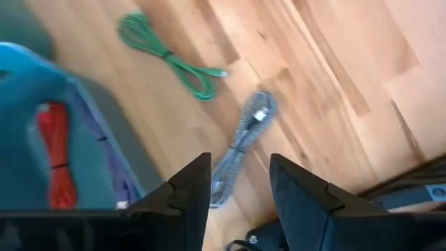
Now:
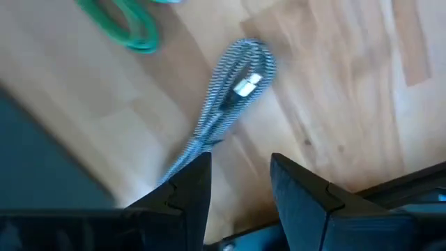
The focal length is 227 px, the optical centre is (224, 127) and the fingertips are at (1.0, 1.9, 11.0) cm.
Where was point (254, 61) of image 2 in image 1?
[264, 101]
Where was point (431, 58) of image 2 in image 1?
[365, 99]
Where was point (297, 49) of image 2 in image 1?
[289, 98]
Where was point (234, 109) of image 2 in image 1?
[254, 129]
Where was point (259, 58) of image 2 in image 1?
[267, 101]
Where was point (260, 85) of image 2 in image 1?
[269, 115]
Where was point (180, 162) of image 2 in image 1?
[220, 165]
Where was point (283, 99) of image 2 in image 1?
[284, 126]
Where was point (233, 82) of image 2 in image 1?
[254, 112]
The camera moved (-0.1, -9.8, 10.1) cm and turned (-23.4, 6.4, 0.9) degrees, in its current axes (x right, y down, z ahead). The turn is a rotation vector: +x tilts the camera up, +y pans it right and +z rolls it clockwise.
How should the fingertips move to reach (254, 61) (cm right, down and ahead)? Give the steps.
Same point in image 1: (264, 101)
Lens distortion: small
Without the rotation = (264, 101) rotated by (23.4, -6.4, -0.9) degrees = (241, -3)
Disparity in y = -3 − 61 = -64 px
Pixels from centre = -3 − 127 = -130 px
Depth = (focal length × move down − pixels from centre × move ahead) / disparity = (227 × (-9.8) − (-130) × 10.1) / (-64) = (-2224.6 − (-1313)) / (-64) = -911.6 / (-64) = 14.2 cm
Right of the camera = (x − centre x) × depth / focal length = (254 − 224) × 14.2 / 227 = 1.9 cm
Down from the camera = (y − centre y) × depth / focal length = (61 − 127) × 14.2 / 227 = -4.1 cm
From the fingertips = (right, down, depth) − fingertips = (1.9, -4.1, 14.2) − (1.0, 1.9, 11.0) = (0.9, -6.0, 3.2) cm
Is that point where the fingertips would close? no
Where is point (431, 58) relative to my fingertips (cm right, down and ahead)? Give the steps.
Same point in image 1: (365, 99)
Lens distortion: small
Without the rotation = (365, 99) rotated by (23.4, -6.4, -0.9) degrees = (348, -3)
Disparity in x = 348 − 431 = -83 px
Pixels from centre = 348 − 224 = 124 px
Depth = (focal length × move right − pixels from centre × move ahead) / disparity = (227 × (-0.1) − 124 × 10.1) / (-83) = (-22.7 − 1252.4) / (-83) = -1275.1 / (-83) = 15.4 cm
Right of the camera ≈ 14.2 cm
Down from the camera ≈ -4.7 cm
From the fingertips = (right, down, depth) − fingertips = (14.2, -4.7, 15.4) − (1.0, 1.9, 11.0) = (13.2, -6.6, 4.4) cm
Is that point where the fingertips would close? no
